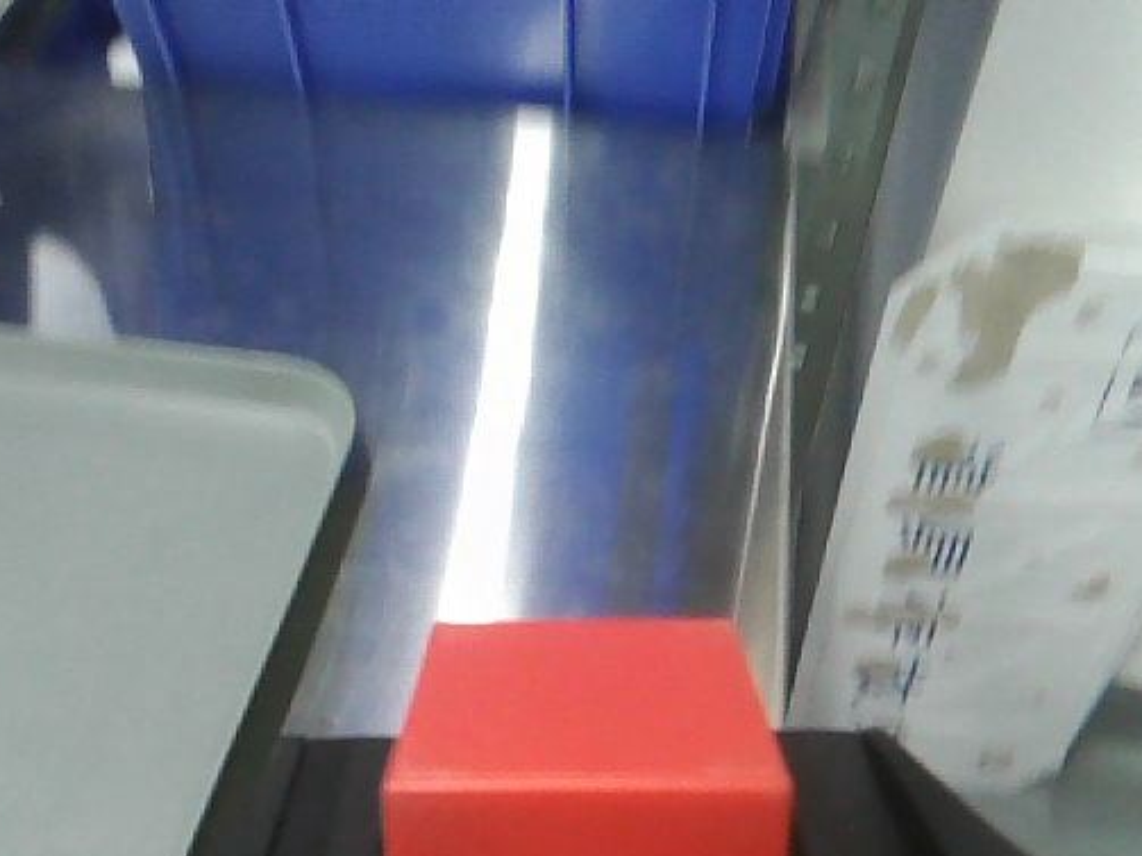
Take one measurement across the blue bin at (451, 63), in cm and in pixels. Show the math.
Actual size ≈ 31.2 cm
Opposite edges: (141, 63), (779, 63)
Size in pixels = 779 - 141 = 638 px
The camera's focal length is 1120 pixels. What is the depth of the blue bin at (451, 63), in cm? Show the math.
Depth = focal length × actual size / size in pixels = 1120 × 31.2 / 638 = 54.8 cm
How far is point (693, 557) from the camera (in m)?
0.355
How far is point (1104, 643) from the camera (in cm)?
102.8
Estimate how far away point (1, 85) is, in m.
0.549
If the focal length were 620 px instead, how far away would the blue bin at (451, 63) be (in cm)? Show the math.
Depth = focal length × actual size / size in pixels = 620 × 31.2 / 638 = 30.3 cm
